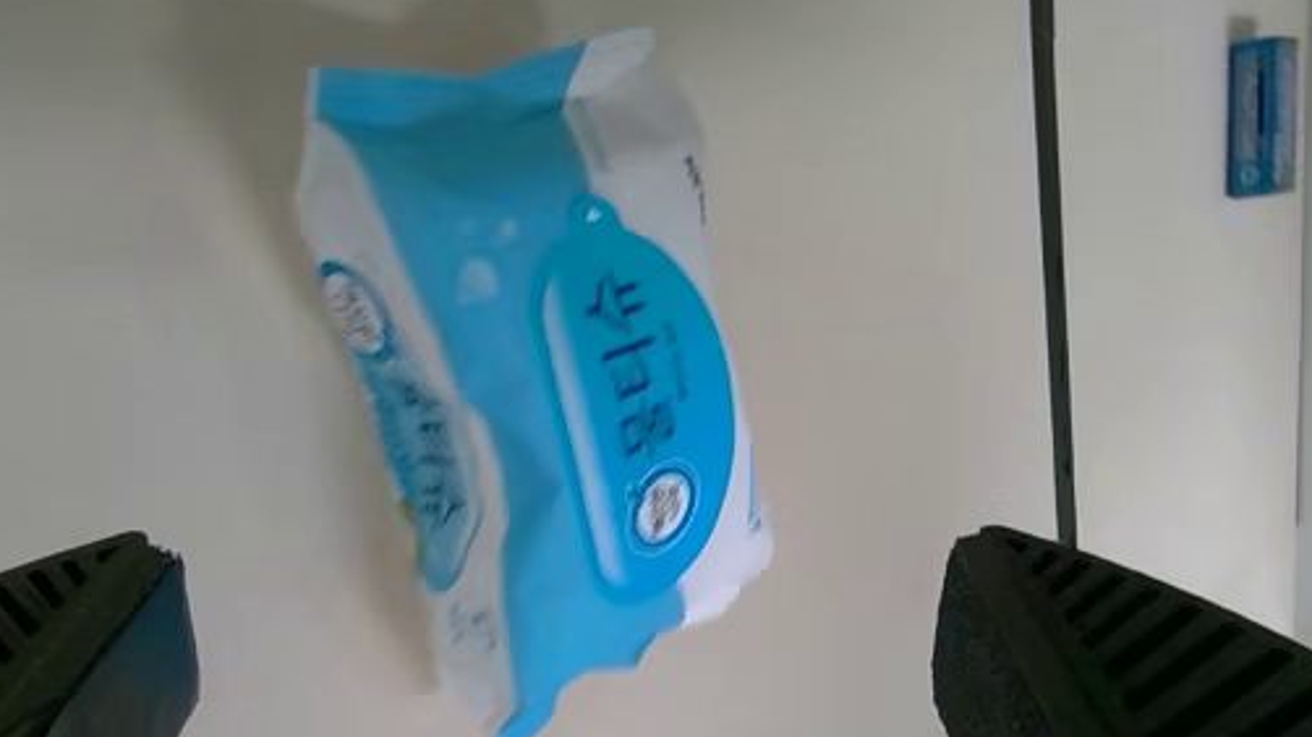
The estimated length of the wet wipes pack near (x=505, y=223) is 0.12 metres.
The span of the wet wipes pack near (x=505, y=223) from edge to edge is 0.07 metres.
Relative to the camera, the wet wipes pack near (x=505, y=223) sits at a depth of 0.17 metres.
